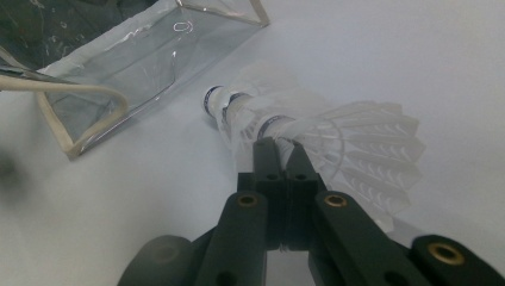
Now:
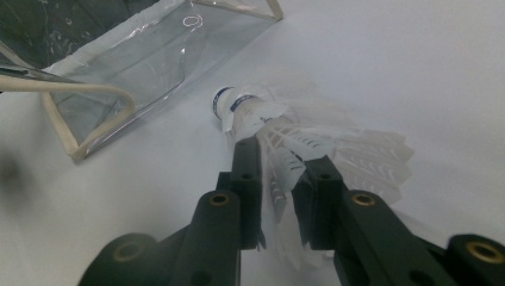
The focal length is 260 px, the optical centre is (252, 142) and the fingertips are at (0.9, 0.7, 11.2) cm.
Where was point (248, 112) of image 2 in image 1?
[240, 109]
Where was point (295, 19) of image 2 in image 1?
[282, 25]
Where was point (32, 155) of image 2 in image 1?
[28, 153]
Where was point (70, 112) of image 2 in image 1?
[65, 112]
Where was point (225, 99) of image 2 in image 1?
[216, 97]
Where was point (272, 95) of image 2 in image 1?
[262, 94]
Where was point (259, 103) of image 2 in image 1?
[249, 100]
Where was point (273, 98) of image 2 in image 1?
[263, 95]
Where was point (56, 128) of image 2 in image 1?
[52, 126]
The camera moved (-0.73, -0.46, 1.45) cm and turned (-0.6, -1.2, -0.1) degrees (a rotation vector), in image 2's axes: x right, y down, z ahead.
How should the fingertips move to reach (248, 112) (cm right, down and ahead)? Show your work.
Same point in image 1: (240, 109)
Lens distortion: small
Corrected for the turn = (240, 109) rotated by (0.6, 1.2, 0.1) degrees = (245, 106)
Parallax in y = 106 − 112 = -6 px, too small to triangulate
Depth by eye ≈ 14.6 cm
Right of the camera = (x − centre x) × depth / focal length = (248 − 252) × 14.6 / 260 = -0.2 cm
Down from the camera = (y − centre y) × depth / focal length = (112 − 142) × 14.6 / 260 = -1.7 cm
Offset = (right, down, depth) − fingertips = (-0.2, -1.7, 14.6) − (0.9, 0.7, 11.2) = (-1.1, -2.4, 3.4) cm
Would closing now pinch that exact spot? no
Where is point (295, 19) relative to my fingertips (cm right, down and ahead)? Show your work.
Same point in image 1: (282, 25)
Lens distortion: small
Corrected for the turn = (282, 25) rotated by (0.6, 1.2, 0.1) degrees = (288, 21)
Parallax in x = 288 − 295 = -7 px, too small to triangulate
Depth by eye ≈ 26.9 cm
Right of the camera ≈ 4.6 cm
Down from the camera ≈ -12.8 cm
Offset = (right, down, depth) − fingertips = (4.6, -12.8, 26.9) − (0.9, 0.7, 11.2) = (3.7, -13.5, 15.7) cm
Would closing now pinch that exact spot? no
